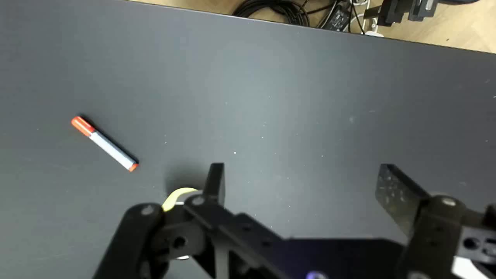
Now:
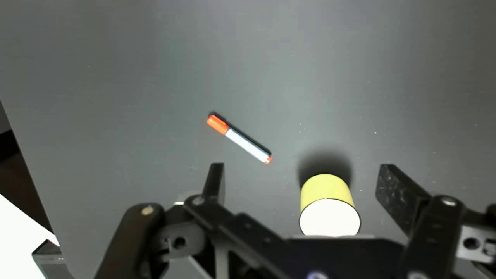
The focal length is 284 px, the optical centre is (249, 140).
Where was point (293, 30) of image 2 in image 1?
[151, 43]
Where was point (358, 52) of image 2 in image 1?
[213, 73]
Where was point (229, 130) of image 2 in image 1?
[94, 133]
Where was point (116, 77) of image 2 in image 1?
out of view
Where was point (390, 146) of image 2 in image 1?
[248, 165]
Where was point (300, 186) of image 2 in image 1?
[166, 195]
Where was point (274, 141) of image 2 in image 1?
[143, 150]
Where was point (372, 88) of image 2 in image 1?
[228, 108]
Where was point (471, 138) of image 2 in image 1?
[318, 165]
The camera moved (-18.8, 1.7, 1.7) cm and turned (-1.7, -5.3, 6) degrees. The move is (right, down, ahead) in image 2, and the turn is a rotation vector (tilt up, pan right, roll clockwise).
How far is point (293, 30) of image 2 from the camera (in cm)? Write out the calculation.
Same point in image 1: (151, 43)
Lens distortion: small
Corrected for the turn = (151, 43) rotated by (1.7, 5.3, -6) degrees = (169, 46)
Disparity in x = 169 - 293 = -124 px
Pixels from centre = 169 - 249 = -80 px
Depth = (focal length * move right - pixels from centre * move ahead) / disparity = (284 * (-18.8) - (-80) * 1.7) / (-124) = (-5339.2 - (-136)) / (-124) = -5203.2 / (-124) = 42.0 cm
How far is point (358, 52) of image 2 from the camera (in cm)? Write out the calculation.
Same point in image 1: (213, 73)
Lens distortion: small
Corrected for the turn = (213, 73) rotated by (1.7, 5.3, -6) degrees = (232, 67)
Disparity in x = 232 - 358 = -126 px
Pixels from centre = 232 - 249 = -17 px
Depth = (focal length * move right - pixels from centre * move ahead) / disparity = (284 * (-18.8) - (-17) * 1.7) / (-126) = (-5339.2 - (-28.9)) / (-126) = -5310.3 / (-126) = 42.1 cm
